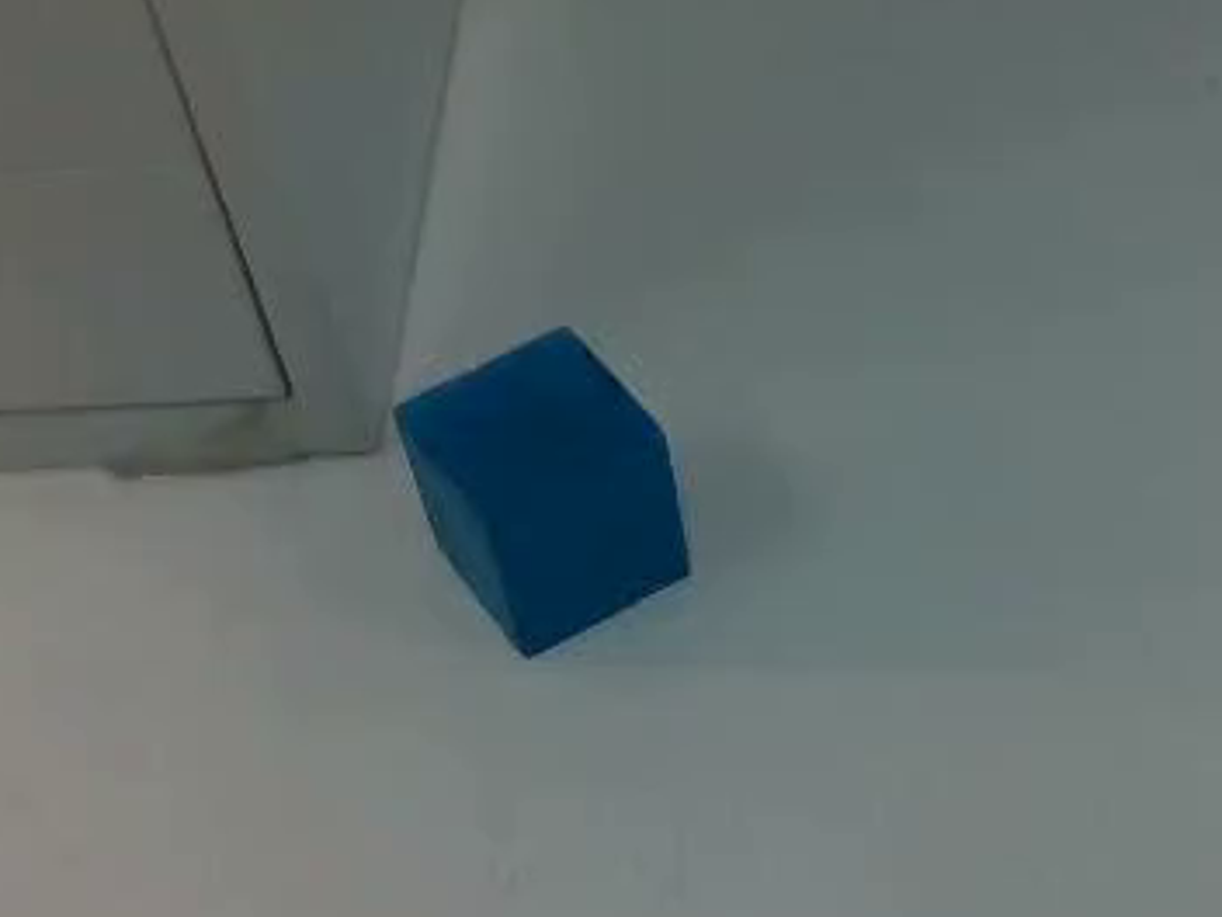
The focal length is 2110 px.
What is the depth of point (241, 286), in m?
0.53
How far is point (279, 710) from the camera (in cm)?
51.9
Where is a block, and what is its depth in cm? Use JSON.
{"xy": [550, 491], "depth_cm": 49.4}
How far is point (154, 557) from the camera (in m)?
0.56
